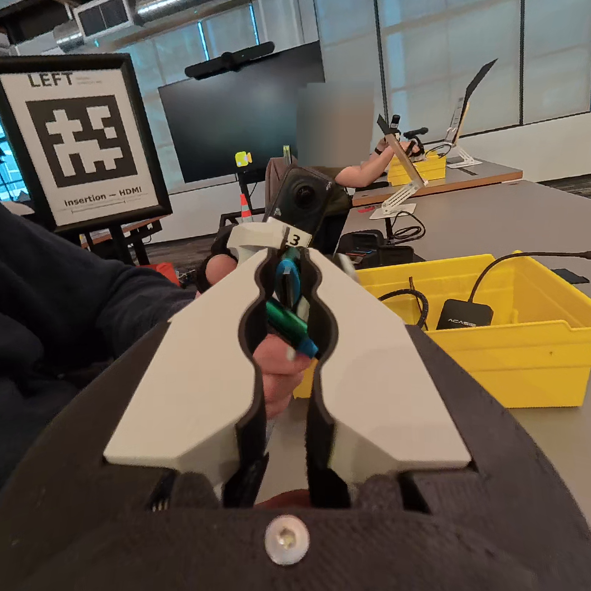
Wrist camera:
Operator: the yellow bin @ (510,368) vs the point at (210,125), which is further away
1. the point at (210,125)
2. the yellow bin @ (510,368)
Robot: 1
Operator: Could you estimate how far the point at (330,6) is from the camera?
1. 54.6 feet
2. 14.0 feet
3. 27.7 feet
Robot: 2
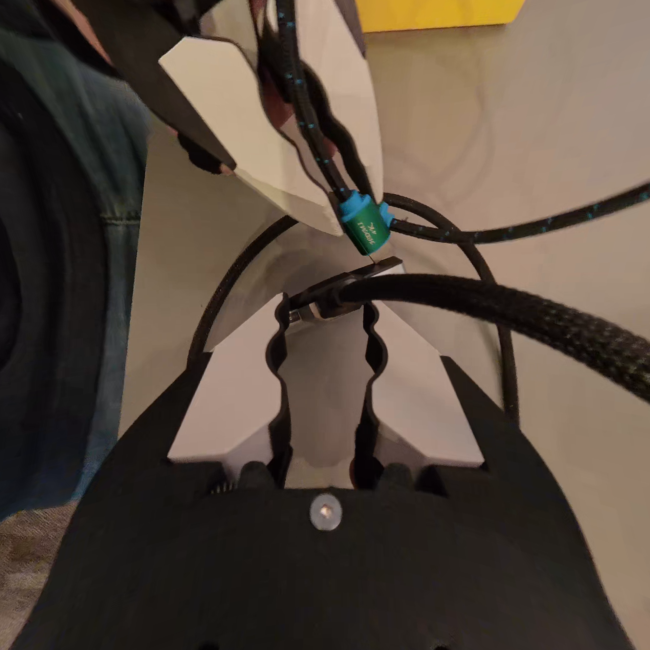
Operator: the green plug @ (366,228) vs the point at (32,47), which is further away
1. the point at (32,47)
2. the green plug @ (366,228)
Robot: 1
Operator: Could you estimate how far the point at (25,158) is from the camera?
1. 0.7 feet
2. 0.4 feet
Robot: 1
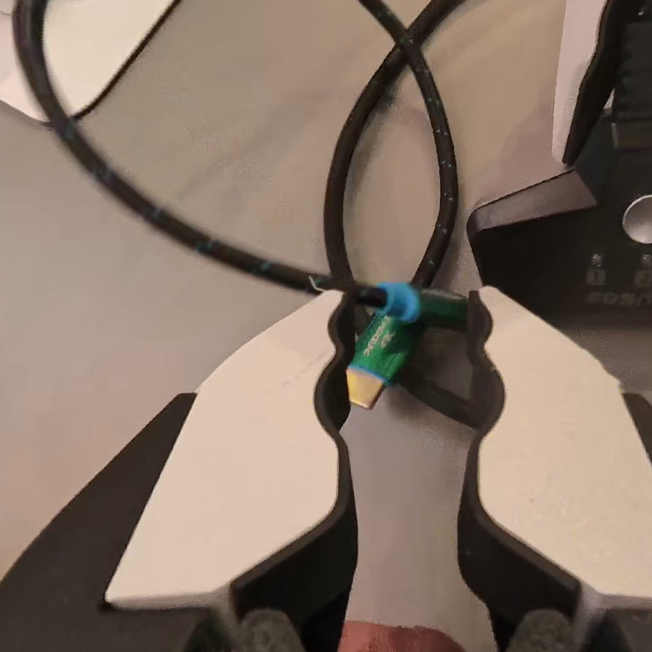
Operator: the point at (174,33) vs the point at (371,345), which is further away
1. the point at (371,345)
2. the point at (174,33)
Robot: 2
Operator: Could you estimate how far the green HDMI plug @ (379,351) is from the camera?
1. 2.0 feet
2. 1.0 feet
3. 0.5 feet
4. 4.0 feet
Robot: 3
